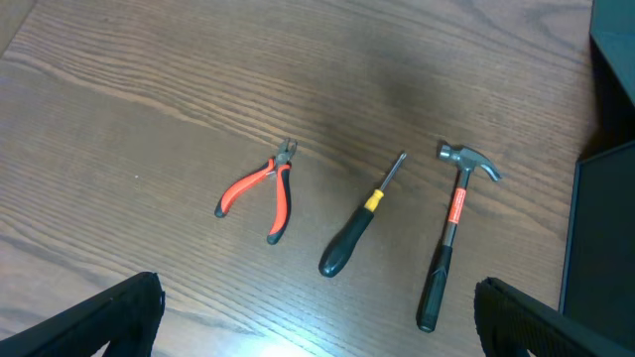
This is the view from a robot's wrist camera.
Q: Work out how far left or right the black-handled screwdriver seen at (x=338, y=252) is from the claw. [mm] A rough figure will do.
A: right 19mm
Q: Determine whether the small hammer seen at (x=466, y=158) is positioned to the right of the gripper in the frame.
A: yes
Q: How far ahead of your fingertips is the small hammer seen at (x=466, y=158), counting only the way the gripper faces? [mm] A rough figure will do.
A: 237mm
Q: What's the approach distance from the fingertips to the black-handled screwdriver seen at (x=338, y=252)? [mm] A rough figure will do.
A: 179mm
